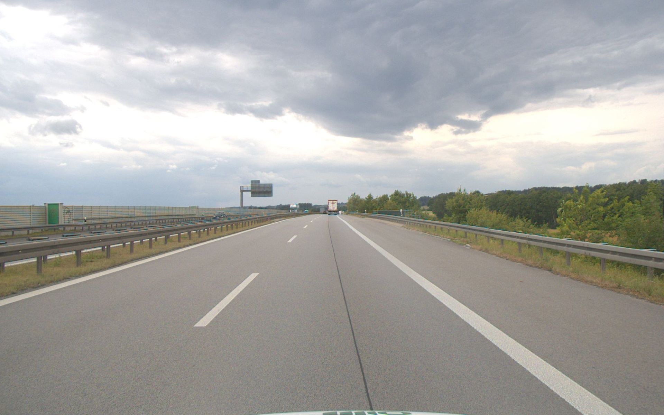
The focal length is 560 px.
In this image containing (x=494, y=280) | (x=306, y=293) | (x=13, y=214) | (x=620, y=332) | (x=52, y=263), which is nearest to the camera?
(x=620, y=332)

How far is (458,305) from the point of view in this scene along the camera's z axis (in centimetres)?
886

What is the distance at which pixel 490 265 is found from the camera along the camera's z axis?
15.3 m

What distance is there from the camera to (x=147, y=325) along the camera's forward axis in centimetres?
729

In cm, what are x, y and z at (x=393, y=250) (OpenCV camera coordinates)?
(200, 160, 1994)

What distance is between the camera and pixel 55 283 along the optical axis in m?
11.4

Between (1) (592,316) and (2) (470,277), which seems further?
(2) (470,277)

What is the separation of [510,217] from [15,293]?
113ft

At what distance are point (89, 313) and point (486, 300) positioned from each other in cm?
626

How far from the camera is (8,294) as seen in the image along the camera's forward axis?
32.1ft

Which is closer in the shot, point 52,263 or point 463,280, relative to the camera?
point 463,280

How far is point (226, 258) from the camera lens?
17.0 m

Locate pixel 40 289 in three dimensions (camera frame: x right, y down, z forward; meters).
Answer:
(-5.64, 1.55, 10.62)

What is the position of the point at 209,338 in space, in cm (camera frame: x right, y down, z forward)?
(-152, 152, 664)

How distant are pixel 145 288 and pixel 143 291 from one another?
28cm

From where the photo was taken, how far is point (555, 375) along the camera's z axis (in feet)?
17.1

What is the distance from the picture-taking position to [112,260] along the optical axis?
639 inches

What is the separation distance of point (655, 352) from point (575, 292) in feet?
14.2

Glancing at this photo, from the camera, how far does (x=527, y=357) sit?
578 cm

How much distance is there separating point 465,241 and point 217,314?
59.9 ft

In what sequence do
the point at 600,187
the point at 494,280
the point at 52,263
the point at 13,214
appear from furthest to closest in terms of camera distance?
the point at 13,214 → the point at 600,187 → the point at 52,263 → the point at 494,280

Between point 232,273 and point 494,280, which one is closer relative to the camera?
point 494,280

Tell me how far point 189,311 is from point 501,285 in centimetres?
622
